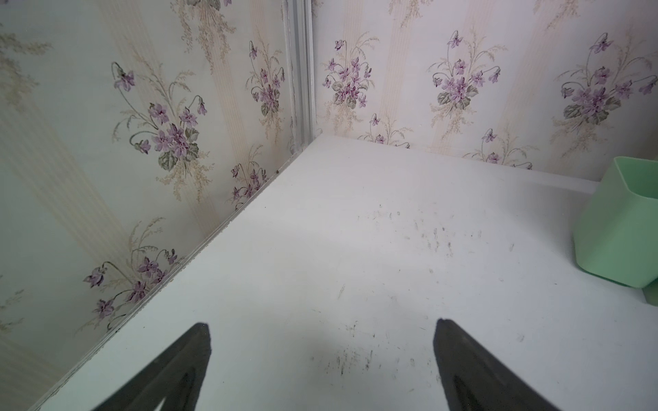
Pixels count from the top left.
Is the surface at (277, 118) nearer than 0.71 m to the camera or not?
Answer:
yes
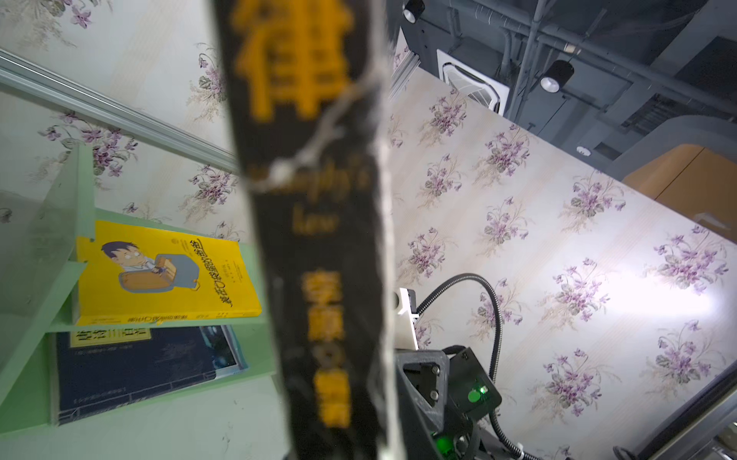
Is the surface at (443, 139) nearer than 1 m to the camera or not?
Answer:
yes
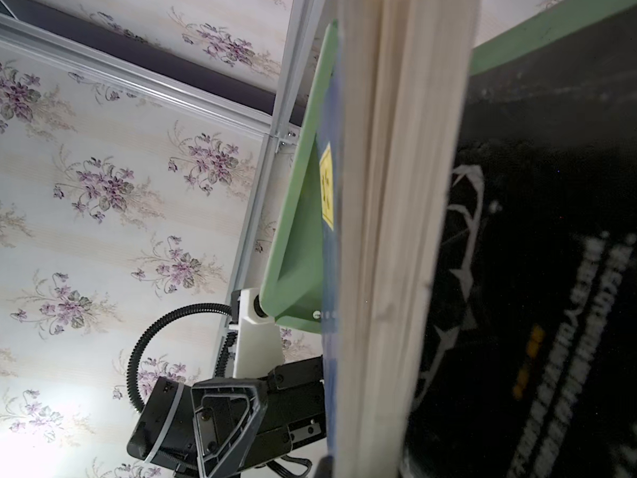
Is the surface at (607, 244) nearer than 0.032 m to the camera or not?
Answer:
no
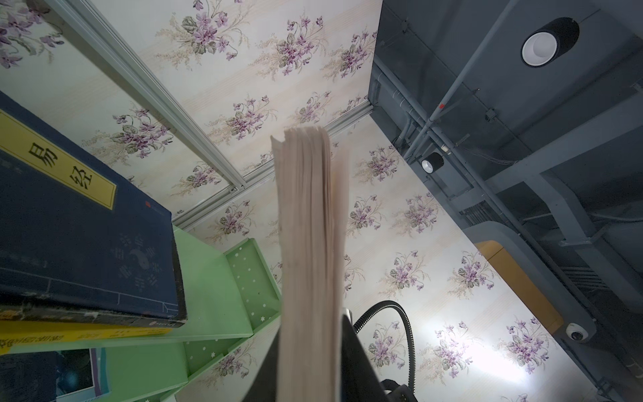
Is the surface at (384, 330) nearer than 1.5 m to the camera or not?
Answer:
yes
